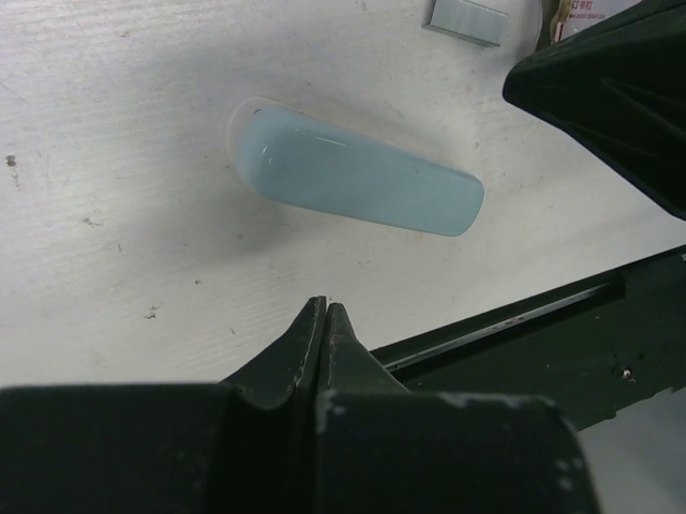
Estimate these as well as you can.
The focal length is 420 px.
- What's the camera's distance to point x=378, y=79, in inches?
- roughly 7.0 in
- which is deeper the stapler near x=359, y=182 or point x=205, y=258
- point x=205, y=258
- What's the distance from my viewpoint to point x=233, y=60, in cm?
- roughly 15.8 cm
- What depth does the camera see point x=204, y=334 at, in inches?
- roughly 8.1 in
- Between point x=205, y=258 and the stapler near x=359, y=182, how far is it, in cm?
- roughly 8.5 cm
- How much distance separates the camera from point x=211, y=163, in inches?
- roughly 6.8 in
